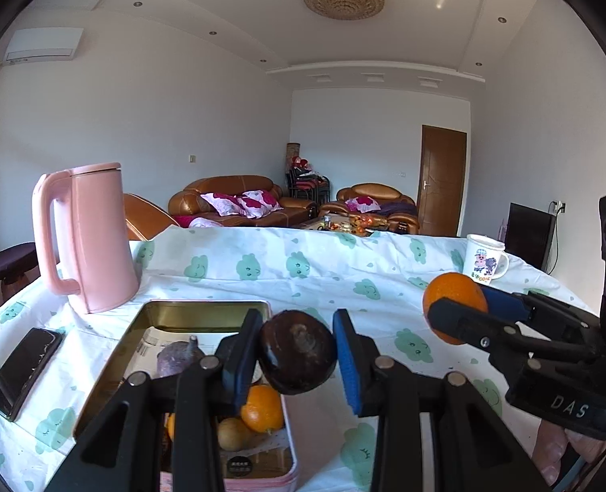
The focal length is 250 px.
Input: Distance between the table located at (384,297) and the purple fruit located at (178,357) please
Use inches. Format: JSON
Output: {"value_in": 12.8}
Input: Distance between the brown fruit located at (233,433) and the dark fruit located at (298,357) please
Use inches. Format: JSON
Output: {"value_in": 4.0}
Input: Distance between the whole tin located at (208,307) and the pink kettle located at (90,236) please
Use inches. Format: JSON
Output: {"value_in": 8.1}
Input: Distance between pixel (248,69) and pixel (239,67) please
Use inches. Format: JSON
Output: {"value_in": 9.1}
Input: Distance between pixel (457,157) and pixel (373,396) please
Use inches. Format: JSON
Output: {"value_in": 188.0}
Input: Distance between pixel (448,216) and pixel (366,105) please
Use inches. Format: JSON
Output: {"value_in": 100.6}
